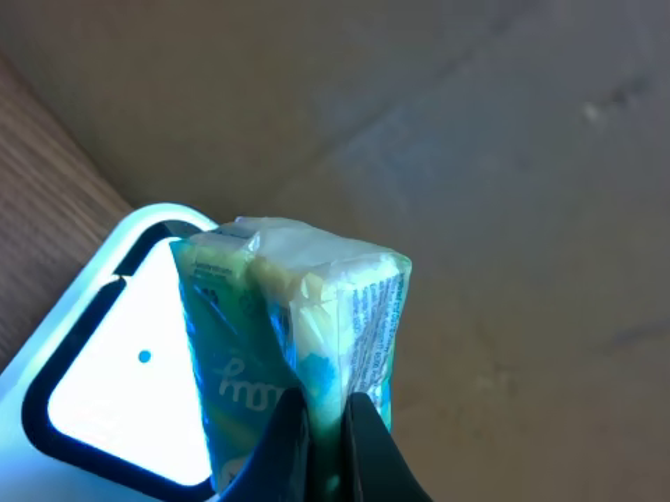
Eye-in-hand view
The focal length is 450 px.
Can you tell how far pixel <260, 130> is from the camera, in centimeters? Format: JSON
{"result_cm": 22.1}
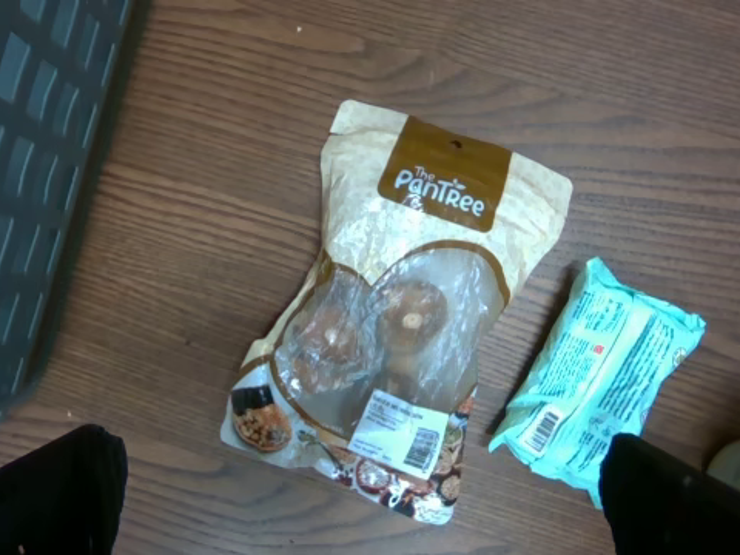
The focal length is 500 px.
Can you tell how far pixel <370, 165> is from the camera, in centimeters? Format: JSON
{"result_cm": 29.4}
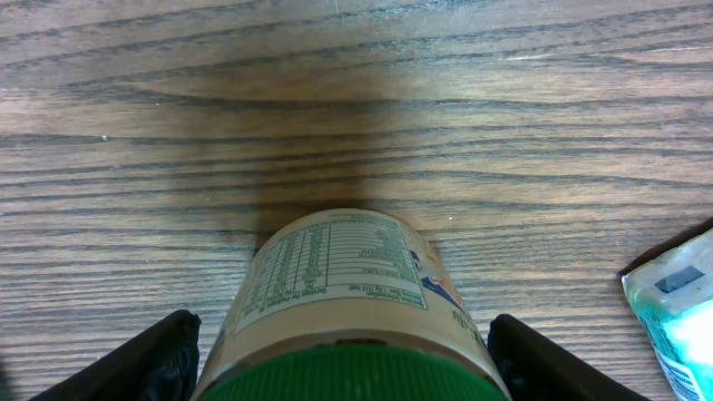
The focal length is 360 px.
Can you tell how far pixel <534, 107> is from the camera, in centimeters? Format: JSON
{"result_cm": 10.7}
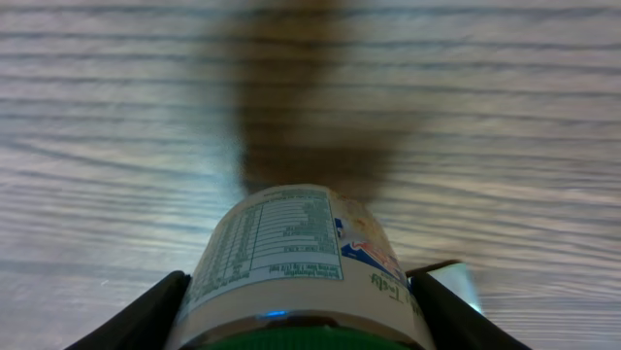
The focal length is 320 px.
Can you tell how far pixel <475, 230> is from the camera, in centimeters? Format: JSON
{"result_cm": 14.8}
